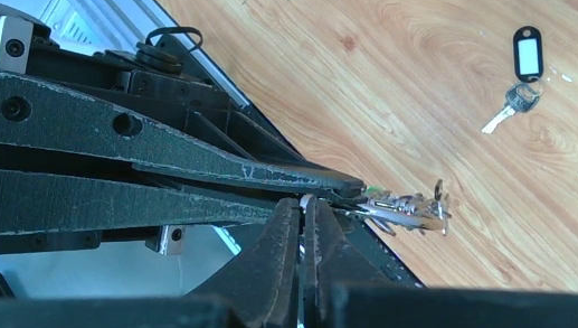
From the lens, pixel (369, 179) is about 462mm away.
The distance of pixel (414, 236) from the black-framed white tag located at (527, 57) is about 184mm.
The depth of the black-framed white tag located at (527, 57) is 395mm.
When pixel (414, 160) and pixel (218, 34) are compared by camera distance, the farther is pixel (218, 34).
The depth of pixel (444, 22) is 432mm.
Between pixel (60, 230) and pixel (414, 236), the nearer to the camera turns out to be pixel (60, 230).
